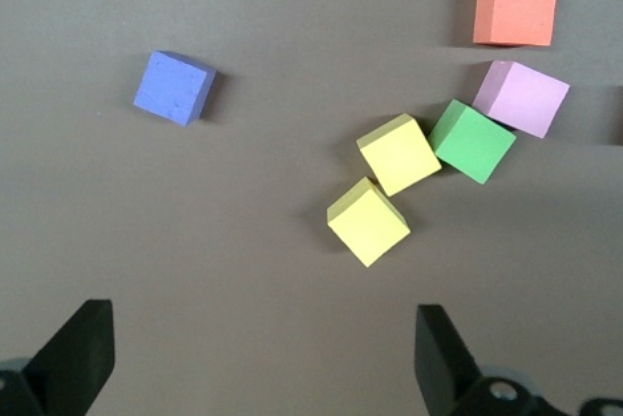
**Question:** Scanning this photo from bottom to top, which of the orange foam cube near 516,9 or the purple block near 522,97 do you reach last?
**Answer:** the orange foam cube

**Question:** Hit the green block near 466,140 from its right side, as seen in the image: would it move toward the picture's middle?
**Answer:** yes

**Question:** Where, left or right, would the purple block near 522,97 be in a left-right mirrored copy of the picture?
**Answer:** left

